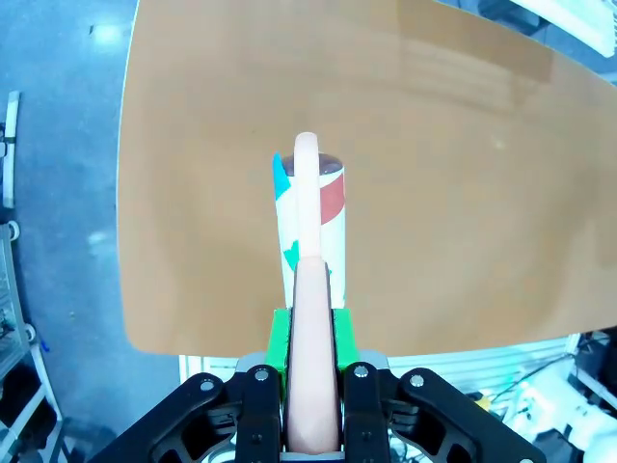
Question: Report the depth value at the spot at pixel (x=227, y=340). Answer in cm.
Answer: 51.0 cm

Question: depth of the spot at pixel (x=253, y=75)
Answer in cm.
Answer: 43.6 cm

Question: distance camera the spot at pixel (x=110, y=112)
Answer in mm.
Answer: 1171 mm

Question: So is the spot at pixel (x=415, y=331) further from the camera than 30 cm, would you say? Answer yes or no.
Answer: yes

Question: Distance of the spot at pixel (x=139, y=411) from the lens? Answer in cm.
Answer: 145.6 cm

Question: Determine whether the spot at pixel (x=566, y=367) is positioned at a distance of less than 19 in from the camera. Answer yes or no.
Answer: no

